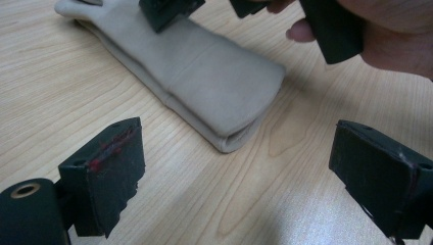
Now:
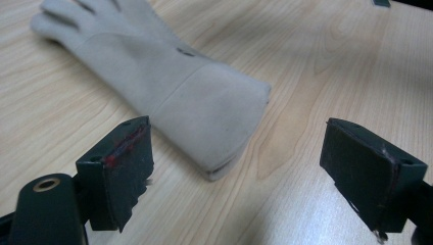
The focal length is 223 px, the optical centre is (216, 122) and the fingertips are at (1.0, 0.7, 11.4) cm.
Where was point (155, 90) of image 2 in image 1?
[175, 59]
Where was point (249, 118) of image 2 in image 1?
[266, 89]
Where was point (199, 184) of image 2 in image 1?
[212, 154]
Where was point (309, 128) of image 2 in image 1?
[321, 115]
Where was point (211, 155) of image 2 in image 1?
[227, 120]
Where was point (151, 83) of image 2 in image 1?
[171, 52]
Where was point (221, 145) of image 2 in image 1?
[237, 112]
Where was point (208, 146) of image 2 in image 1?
[224, 112]
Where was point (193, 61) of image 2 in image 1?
[211, 36]
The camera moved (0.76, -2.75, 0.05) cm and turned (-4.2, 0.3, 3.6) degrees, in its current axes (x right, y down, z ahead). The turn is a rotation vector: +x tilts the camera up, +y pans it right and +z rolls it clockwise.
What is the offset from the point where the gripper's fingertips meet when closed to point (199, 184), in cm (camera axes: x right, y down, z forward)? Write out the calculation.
Match in image 1: (212, 154)
Lens distortion: small
Corrected for the turn = (212, 154) rotated by (4.2, -0.3, -3.6) degrees = (212, 138)
Parallax in y = 138 − 184 = -46 px
Pixels from centre = 138 − 122 = 16 px
Depth = (focal length × move down − pixels from centre × move ahead) / parallax = (223 × (-2.75) − 16 × 0.05) / (-46) = (-613.25 − 0.8) / (-46) = -614.05 / (-46) = 13.3 cm
Right of the camera = (x − centre x) × depth / focal length = (199 − 216) × 13.3 / 223 = -1.0 cm
Down from the camera = (y − centre y) × depth / focal length = (184 − 122) × 13.3 / 223 = 3.7 cm
Offset = (right, down, depth) − fingertips = (-1.0, 3.7, 13.3) − (1.0, 0.7, 11.4) = (-2.0, 3.0, 1.9) cm
Between the fingers? no
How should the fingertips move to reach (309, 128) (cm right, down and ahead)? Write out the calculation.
Match in image 1: (321, 115)
Lens distortion: small
Corrected for the turn = (321, 115) rotated by (4.2, -0.3, -3.6) degrees = (319, 92)
Parallax in y = 92 − 128 = -36 px
Pixels from centre = 92 − 122 = -30 px
Depth = (focal length × move down − pixels from centre × move ahead) / parallax = (223 × (-2.75) − (-30) × 0.05) / (-36) = (-613.25 − (-1.5)) / (-36) = -611.75 / (-36) = 17.0 cm
Right of the camera = (x − centre x) × depth / focal length = (309 − 216) × 17.0 / 223 = 7.1 cm
Down from the camera = (y − centre y) × depth / focal length = (128 − 122) × 17.0 / 223 = 0.5 cm
Offset = (right, down, depth) − fingertips = (7.1, 0.5, 17.0) − (1.0, 0.7, 11.4) = (6.1, -0.2, 5.6) cm
Between the fingers? no
